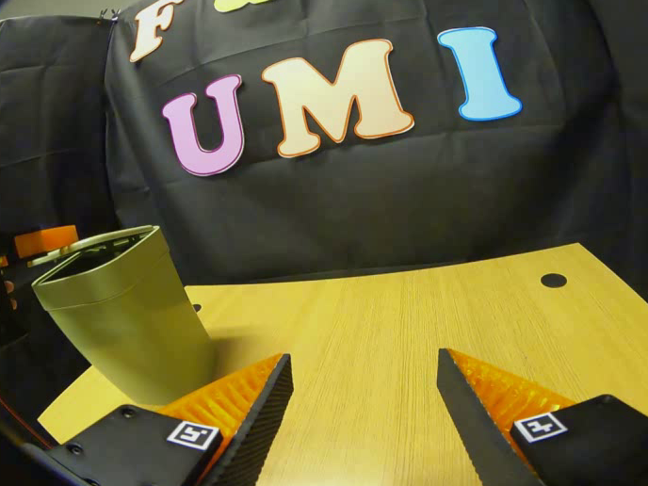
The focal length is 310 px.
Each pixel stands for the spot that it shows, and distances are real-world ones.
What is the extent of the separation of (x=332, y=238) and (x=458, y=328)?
45.5 cm

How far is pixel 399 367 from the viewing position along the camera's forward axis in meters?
0.403

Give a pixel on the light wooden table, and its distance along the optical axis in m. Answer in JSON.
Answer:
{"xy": [409, 329], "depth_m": 0.488}

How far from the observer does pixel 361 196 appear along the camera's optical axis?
30.16 inches

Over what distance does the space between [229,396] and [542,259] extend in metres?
0.705

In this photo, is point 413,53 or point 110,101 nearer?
point 413,53

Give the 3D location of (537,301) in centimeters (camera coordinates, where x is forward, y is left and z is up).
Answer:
(44.1, -37.1, -11.7)

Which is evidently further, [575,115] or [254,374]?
[575,115]

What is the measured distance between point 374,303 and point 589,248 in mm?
654

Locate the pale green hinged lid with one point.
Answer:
(89, 244)

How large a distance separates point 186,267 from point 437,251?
0.814m

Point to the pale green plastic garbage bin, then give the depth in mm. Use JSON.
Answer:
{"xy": [122, 315], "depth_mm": 314}

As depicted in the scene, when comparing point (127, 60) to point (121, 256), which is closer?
point (121, 256)

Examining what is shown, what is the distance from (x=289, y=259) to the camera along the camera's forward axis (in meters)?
0.882

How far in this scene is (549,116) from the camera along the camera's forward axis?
0.560 m

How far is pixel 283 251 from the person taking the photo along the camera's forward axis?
879 mm

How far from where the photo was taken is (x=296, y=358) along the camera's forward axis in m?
0.480

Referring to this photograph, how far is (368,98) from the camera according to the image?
0.682 m

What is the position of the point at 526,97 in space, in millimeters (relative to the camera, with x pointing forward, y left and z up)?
(564, -487, 412)

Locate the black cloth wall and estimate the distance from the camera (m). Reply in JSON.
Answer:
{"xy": [607, 159], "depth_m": 0.539}

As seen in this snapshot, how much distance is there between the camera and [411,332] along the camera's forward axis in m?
0.476
